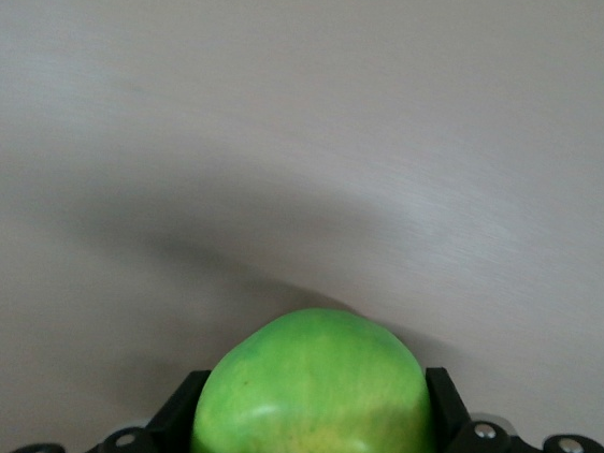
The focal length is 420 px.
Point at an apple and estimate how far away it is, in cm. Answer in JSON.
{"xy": [316, 403], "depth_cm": 11.1}
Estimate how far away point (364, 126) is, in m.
0.18
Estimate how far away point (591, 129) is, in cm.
18.0
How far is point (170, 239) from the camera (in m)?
0.18
